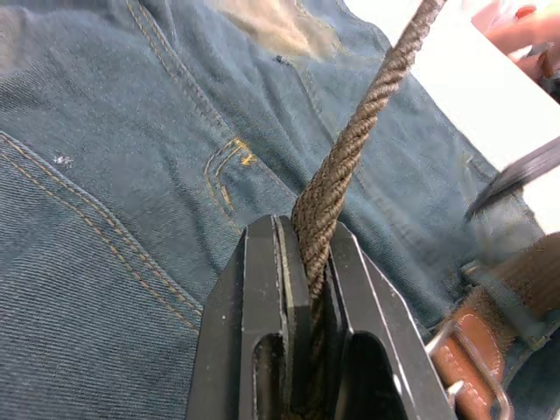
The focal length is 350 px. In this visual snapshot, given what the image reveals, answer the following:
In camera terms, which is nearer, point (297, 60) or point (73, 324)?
point (73, 324)

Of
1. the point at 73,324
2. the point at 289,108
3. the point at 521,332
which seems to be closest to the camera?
the point at 73,324

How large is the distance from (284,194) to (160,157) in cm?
6.7

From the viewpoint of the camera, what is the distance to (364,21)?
1.169ft

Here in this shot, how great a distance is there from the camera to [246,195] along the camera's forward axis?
0.583 feet

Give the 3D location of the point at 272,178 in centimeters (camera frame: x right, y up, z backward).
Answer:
(-0.4, 1.7, -18.9)

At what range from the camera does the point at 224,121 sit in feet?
0.66

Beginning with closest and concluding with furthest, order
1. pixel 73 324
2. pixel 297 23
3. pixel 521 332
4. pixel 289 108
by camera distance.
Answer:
1. pixel 73 324
2. pixel 521 332
3. pixel 289 108
4. pixel 297 23

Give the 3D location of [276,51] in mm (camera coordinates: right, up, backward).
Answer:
(-3, 121, -263)

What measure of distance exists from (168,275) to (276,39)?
0.21m

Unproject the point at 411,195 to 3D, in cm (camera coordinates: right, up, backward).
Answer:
(8.9, 0.9, -23.1)

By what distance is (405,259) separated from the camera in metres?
0.19

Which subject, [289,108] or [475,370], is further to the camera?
[289,108]

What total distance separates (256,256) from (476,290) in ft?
0.52

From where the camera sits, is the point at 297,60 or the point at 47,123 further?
the point at 297,60

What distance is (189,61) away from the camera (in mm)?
215

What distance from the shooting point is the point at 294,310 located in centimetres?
6.0

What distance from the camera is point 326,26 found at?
1.052 ft

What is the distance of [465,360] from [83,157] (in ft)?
0.62

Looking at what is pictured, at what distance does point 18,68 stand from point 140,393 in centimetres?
16.5

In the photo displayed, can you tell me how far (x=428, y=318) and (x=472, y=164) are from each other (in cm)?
16.1

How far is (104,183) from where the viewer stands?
0.510ft

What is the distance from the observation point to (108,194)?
15.3 centimetres
